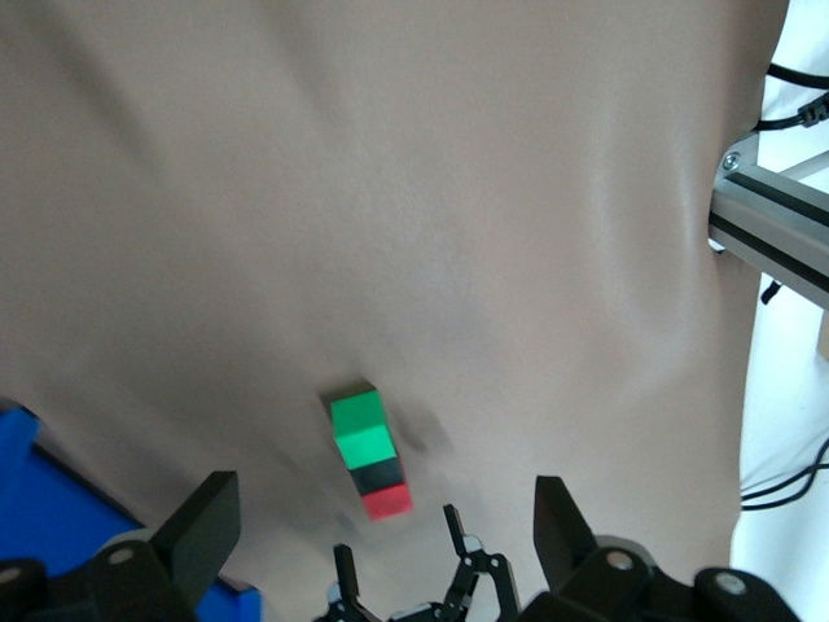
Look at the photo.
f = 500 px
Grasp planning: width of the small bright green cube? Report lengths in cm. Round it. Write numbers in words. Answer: three centimetres
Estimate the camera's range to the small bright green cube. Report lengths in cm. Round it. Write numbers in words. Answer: thirty-four centimetres
